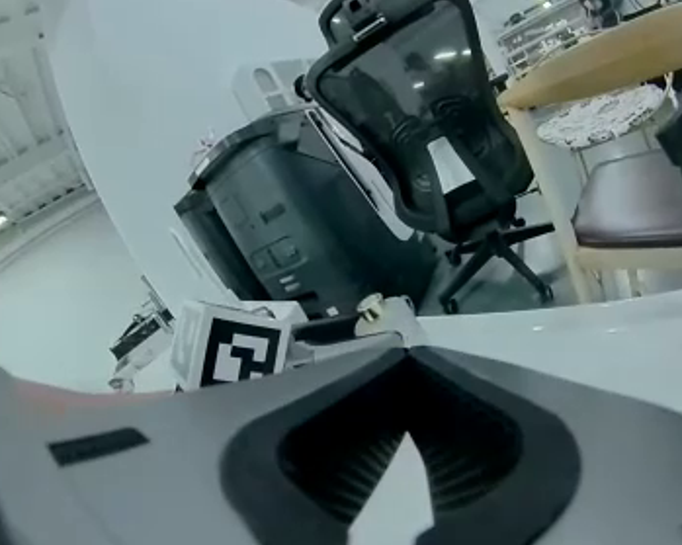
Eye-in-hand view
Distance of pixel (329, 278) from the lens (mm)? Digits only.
1171

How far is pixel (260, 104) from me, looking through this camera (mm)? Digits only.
2203

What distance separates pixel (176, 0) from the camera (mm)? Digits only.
1951

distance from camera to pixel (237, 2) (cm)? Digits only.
227.3

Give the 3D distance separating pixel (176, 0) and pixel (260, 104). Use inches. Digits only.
57.1

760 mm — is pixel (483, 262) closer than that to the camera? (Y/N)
N

